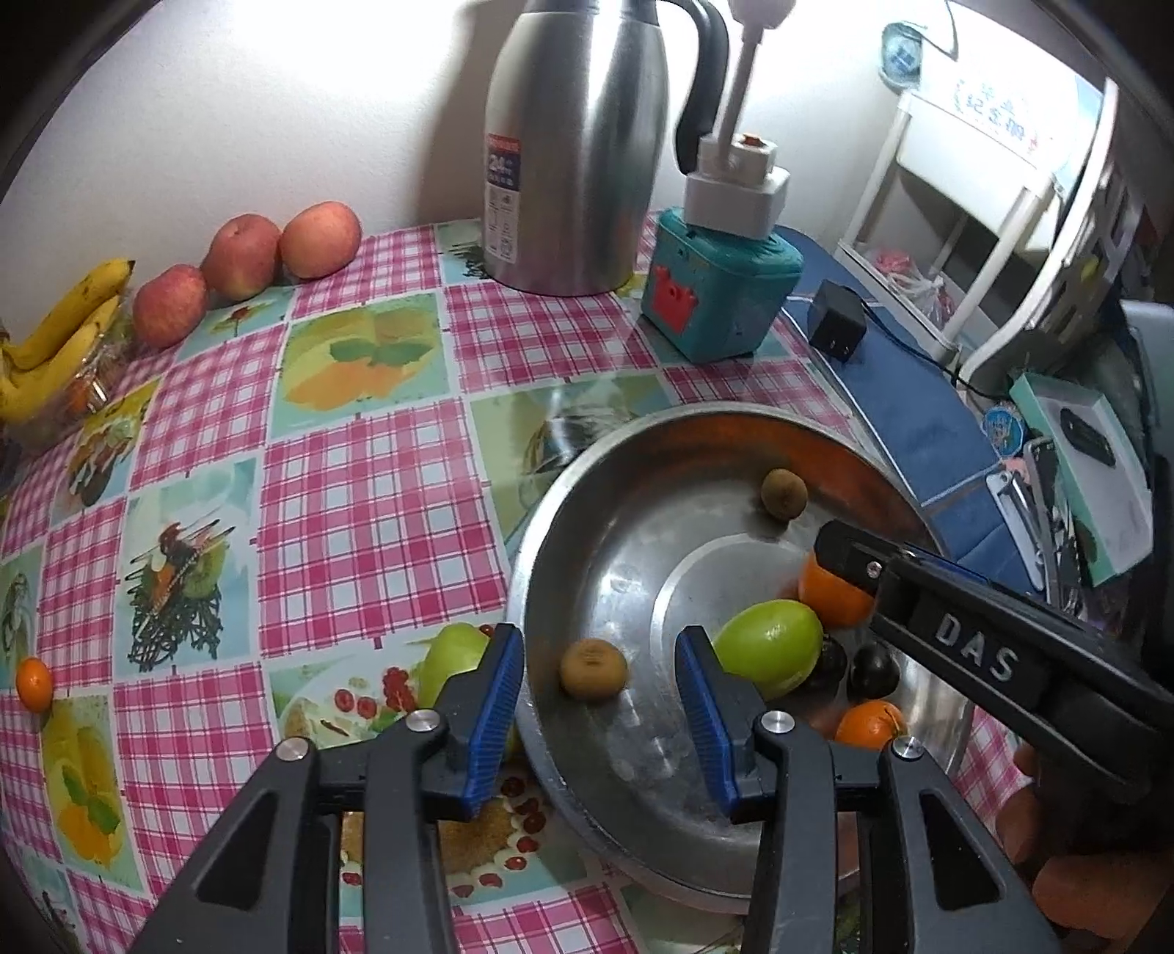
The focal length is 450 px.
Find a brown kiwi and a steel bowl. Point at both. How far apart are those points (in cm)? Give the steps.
Brown kiwi: at (595, 666), depth ~ 15.8 cm
Steel bowl: at (558, 514), depth ~ 17.7 cm
Gap across the image ~ 5.7 cm
Depth gap = 17.7 - 15.8 = 1.9 cm
Distance = sqrt(gap across the image**2 + depth gap**2) = sqrt(5.7**2 + 1.9**2) = 6.0 cm
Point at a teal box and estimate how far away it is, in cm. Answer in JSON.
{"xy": [720, 294], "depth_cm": 22.9}
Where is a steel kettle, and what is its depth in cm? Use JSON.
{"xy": [580, 147], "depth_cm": 20.9}
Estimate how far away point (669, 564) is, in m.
0.208
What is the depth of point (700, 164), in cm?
18.0
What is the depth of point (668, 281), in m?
0.253
